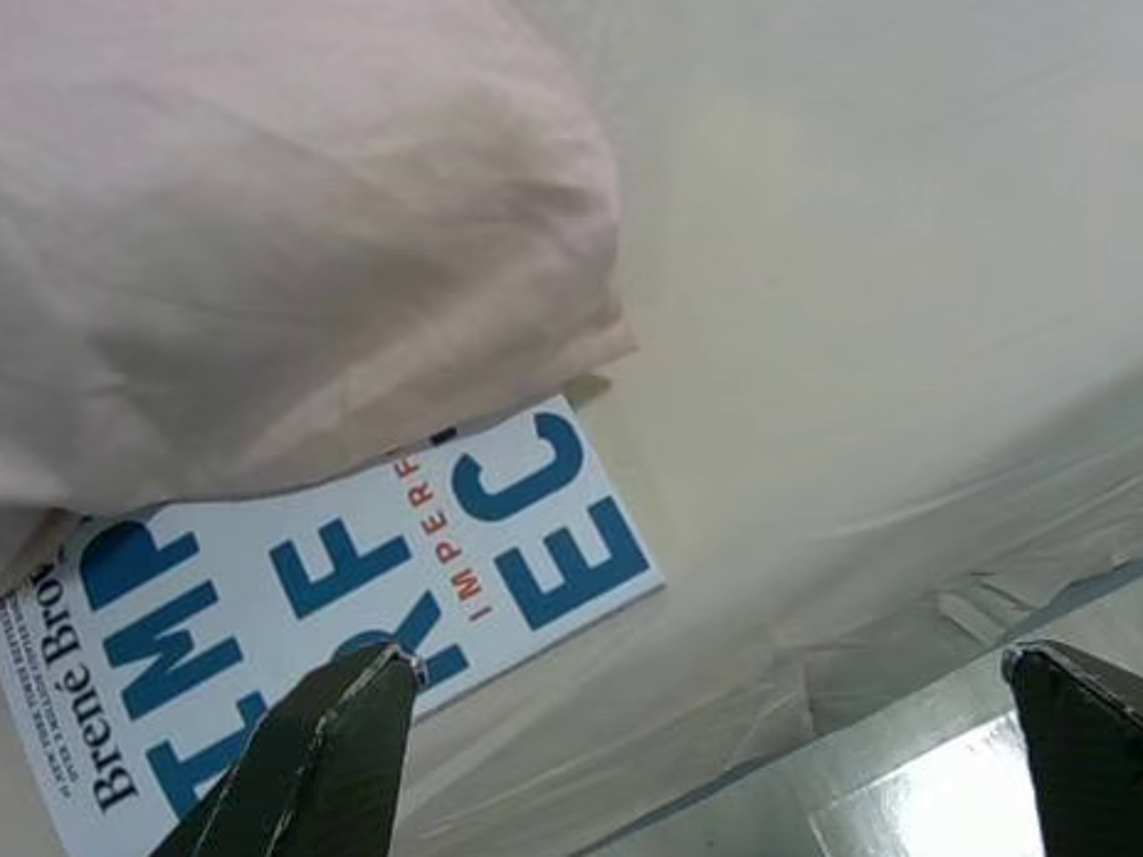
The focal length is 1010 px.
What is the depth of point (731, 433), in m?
0.349
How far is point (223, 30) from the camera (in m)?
0.267
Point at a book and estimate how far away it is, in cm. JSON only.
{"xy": [327, 633], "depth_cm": 33.1}
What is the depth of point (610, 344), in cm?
32.8
